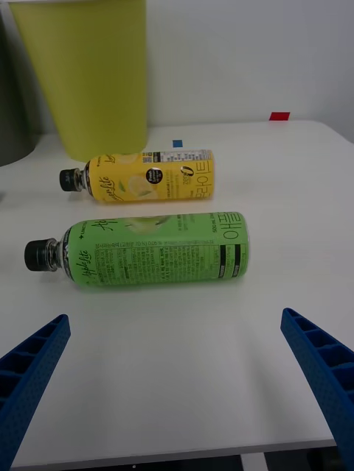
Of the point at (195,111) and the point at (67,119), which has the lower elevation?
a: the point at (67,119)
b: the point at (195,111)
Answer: b
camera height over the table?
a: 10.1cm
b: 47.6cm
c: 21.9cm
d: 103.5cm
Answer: c
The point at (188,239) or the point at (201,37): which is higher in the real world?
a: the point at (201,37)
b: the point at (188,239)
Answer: a
